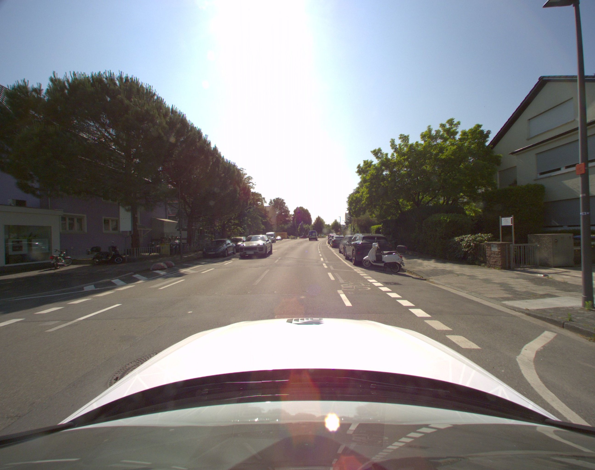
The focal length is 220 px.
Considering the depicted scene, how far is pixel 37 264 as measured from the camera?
13329mm

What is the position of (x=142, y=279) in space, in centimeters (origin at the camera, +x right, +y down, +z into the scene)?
(-632, 178, 883)

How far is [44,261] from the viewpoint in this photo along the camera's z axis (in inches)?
538

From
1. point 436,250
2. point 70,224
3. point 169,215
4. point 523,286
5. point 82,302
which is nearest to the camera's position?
point 82,302

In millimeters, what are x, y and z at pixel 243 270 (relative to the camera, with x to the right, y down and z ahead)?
(-2657, 1657, 10216)

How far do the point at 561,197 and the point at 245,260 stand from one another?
1797cm

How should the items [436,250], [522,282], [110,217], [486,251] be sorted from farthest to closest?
[110,217] → [436,250] → [486,251] → [522,282]

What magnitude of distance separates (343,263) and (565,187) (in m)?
11.9

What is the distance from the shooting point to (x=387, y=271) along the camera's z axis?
9339 millimetres

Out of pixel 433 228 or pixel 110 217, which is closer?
pixel 433 228

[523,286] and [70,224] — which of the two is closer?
[523,286]

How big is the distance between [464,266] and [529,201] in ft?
21.5

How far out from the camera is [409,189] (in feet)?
52.3

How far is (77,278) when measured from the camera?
940 cm

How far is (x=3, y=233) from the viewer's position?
11.9 meters

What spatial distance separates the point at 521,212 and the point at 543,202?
126cm

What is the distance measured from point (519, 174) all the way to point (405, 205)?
7058 mm

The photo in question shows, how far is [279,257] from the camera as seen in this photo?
15.6m

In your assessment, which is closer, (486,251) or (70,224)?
(486,251)

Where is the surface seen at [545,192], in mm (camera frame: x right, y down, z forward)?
(13456, -2264, 12305)

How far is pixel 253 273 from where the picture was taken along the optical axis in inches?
355

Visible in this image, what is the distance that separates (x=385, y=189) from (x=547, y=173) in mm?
8569

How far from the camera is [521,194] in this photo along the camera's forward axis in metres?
11.9
